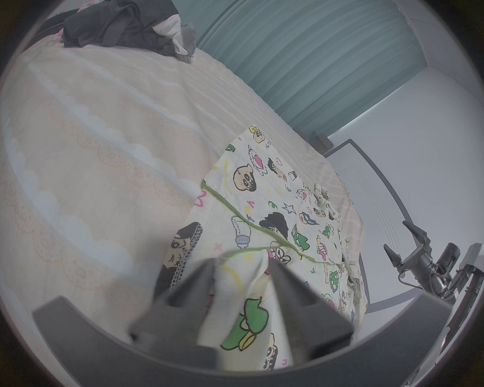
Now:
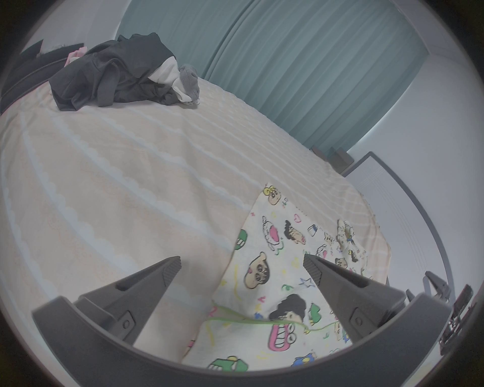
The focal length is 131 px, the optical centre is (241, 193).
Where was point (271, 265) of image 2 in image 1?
[256, 180]
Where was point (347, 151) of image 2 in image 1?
[328, 136]
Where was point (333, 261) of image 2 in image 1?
[312, 208]
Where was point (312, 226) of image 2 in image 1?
[292, 172]
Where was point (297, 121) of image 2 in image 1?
[283, 100]
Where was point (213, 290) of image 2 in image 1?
[200, 177]
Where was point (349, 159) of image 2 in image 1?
[329, 144]
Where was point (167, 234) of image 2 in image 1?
[160, 124]
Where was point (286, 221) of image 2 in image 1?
[269, 159]
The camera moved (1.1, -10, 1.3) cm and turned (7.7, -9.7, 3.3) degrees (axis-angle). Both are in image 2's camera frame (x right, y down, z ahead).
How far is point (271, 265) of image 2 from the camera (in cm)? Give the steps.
Same point in image 1: (256, 180)
Lens distortion: too large to triangulate
Estimated depth ≈ 17.3 cm
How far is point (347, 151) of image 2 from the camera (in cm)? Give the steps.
Same point in image 1: (328, 136)
Lens distortion: too large to triangulate
Estimated depth ≈ 128.1 cm
